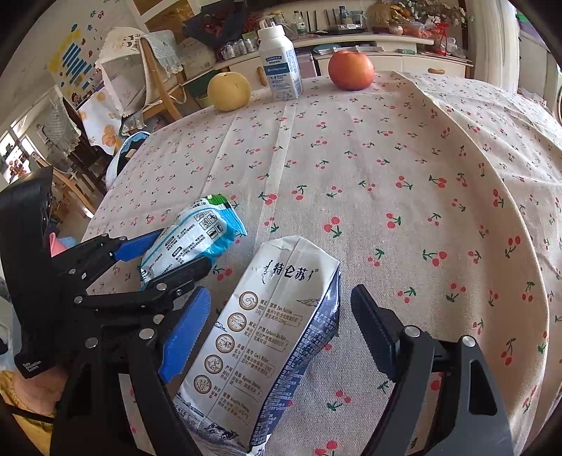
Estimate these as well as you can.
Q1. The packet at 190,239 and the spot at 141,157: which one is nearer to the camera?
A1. The packet at 190,239.

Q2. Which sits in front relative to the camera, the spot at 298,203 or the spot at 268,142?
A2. The spot at 298,203.

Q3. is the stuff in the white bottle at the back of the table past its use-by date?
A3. Can't tell, no use-by date is readable on the bottle from here.

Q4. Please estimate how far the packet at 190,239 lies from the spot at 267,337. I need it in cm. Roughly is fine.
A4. 9 centimeters.

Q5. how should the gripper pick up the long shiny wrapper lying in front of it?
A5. Close gently across its narrow width, since the wrapper looks thin and could crumple or tear.

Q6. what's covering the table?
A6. A pale tablecloth with a small red cherry print is spread over it.

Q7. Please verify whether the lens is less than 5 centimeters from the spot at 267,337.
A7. No.

